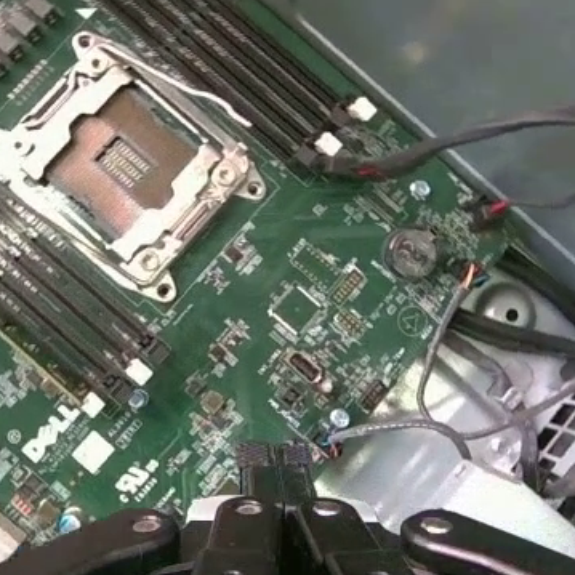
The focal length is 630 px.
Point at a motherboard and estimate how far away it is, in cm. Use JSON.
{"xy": [40, 265], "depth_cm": 25.4}
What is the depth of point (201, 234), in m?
0.259
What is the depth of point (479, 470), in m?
0.181
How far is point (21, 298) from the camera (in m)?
0.251
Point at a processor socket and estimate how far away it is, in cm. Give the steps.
Position in the image: (116, 159)
Edge pixels: (53, 90), (206, 223)
Size in pixels = √((206 - 53)² + (223 - 90)²) = 203 px
True size ≈ 8.3 cm
Depth = focal length × true size / size in pixels = 630 × 8.3 / 203 = 25.8 cm
